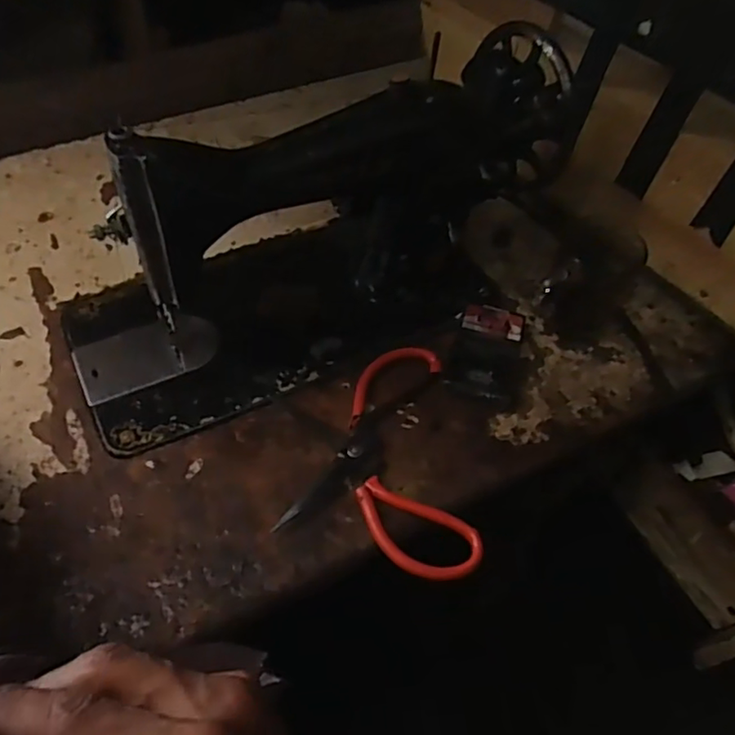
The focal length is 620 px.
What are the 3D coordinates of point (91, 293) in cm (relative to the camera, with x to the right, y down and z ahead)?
(-25.2, -6.8, 56.6)

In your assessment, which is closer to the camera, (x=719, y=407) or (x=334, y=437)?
(x=334, y=437)

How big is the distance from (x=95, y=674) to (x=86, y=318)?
1.260ft

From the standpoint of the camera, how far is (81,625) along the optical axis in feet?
1.298

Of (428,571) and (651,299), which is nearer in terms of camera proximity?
(428,571)

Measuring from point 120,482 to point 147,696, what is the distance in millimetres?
258

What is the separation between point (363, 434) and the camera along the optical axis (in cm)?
49.4

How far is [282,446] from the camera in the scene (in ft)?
1.582

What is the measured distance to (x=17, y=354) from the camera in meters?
0.522

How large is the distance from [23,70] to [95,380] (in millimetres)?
451

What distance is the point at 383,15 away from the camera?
0.837 metres

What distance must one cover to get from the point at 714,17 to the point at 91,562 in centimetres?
59.3

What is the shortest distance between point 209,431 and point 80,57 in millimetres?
553

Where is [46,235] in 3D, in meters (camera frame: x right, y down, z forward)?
(-0.316, -0.130, 0.608)

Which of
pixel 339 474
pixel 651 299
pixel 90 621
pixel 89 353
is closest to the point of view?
pixel 90 621

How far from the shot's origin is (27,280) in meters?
0.571

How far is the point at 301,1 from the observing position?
82.3 cm

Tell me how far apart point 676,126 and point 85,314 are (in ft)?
1.737

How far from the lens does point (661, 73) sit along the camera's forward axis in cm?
50.3

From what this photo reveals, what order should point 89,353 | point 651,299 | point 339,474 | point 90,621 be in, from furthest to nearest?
point 651,299 > point 89,353 > point 339,474 > point 90,621

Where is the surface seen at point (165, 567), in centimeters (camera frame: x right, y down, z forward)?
(-13.7, 13.6, 41.8)

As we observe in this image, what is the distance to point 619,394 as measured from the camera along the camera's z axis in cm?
52.5

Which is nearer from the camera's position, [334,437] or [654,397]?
[334,437]
